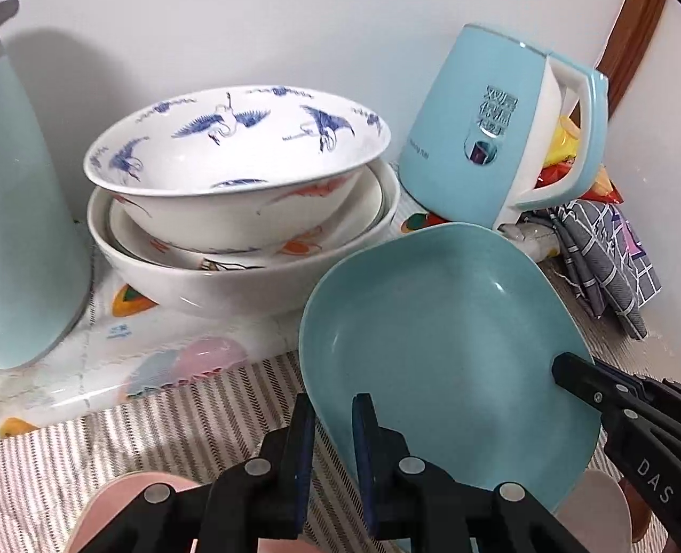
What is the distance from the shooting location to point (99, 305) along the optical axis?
0.619 feet

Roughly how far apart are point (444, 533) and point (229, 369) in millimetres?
150

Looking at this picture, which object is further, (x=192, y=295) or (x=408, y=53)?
(x=408, y=53)

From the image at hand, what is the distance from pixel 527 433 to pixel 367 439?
0.104m

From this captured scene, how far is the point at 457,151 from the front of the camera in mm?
269

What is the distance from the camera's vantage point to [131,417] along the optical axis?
0.493 feet

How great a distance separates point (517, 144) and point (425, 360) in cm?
21.6

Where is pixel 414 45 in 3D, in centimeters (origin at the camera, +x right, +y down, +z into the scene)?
(7.8, -24.6, 27.5)

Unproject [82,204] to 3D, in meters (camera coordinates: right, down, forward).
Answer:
(-0.233, -0.076, 0.227)

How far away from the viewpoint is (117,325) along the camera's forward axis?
0.576 feet

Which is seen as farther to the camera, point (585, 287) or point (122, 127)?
point (585, 287)

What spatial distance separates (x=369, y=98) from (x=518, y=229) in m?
0.202

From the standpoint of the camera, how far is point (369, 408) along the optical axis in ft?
0.335

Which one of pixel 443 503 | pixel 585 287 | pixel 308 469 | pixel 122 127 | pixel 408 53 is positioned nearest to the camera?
pixel 443 503

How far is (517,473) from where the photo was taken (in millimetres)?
119

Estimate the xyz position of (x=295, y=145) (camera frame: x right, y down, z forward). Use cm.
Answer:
(-3.5, -10.5, 24.5)

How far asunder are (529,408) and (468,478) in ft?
0.167

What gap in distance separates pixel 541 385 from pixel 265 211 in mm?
163

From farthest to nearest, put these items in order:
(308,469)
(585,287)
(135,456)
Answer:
(585,287) → (135,456) → (308,469)

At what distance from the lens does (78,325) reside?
17.5 centimetres

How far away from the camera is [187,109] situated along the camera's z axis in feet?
0.702

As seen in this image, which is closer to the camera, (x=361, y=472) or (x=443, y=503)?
(x=443, y=503)

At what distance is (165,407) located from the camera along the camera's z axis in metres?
0.160
